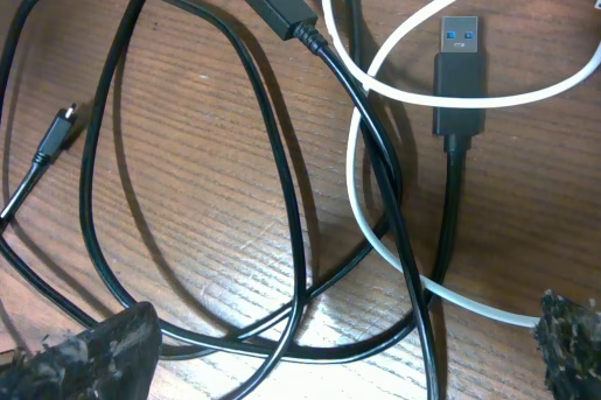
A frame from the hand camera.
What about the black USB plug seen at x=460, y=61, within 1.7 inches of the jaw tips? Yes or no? No.
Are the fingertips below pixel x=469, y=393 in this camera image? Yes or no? No.
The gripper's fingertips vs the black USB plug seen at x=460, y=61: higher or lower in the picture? Lower.
